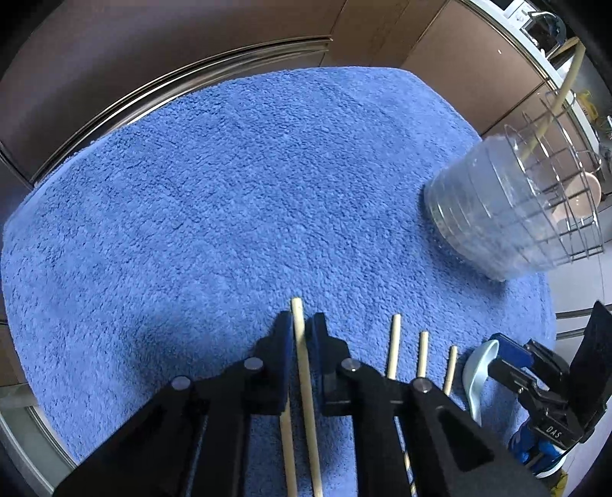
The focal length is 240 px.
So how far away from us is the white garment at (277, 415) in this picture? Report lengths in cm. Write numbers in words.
no white garment in view

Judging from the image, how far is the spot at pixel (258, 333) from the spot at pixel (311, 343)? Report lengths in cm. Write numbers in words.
three centimetres

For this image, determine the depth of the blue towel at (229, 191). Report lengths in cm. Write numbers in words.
thirteen centimetres

